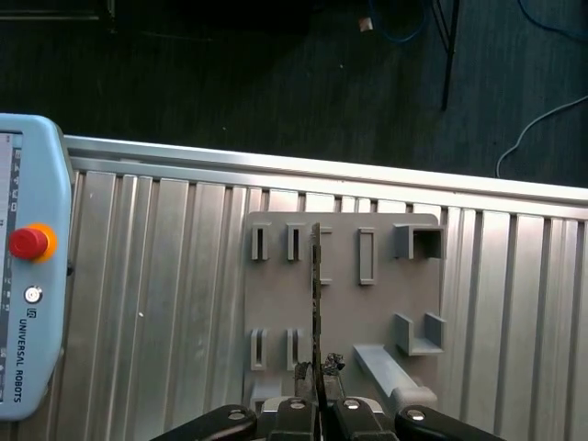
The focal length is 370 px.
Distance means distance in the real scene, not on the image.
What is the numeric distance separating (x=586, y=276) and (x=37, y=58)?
1549 mm

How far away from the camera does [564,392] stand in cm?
40.0

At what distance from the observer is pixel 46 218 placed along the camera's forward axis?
345 mm

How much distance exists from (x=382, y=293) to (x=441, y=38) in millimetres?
1179

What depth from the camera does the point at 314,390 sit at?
13.4cm

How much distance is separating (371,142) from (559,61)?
751mm

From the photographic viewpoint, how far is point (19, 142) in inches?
13.67

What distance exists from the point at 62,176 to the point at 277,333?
0.864 feet

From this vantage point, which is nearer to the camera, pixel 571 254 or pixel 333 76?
pixel 571 254

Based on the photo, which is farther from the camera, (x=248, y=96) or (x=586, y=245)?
(x=248, y=96)

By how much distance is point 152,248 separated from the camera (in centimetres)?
38.9

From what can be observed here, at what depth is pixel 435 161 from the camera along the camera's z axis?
1.223m

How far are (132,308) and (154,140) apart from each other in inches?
36.75

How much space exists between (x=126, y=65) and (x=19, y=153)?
1018 mm

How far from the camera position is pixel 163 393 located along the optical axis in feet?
1.259

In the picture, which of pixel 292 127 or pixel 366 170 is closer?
pixel 366 170

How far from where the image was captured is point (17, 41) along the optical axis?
119.7cm

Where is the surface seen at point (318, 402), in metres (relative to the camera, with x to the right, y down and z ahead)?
(0.009, 0.063, 0.130)

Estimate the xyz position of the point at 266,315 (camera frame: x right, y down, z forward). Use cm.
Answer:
(-2.7, 9.5, 38.4)

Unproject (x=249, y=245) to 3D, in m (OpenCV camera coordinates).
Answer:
(-0.046, 0.021, 0.387)

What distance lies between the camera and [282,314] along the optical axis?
38.5 centimetres
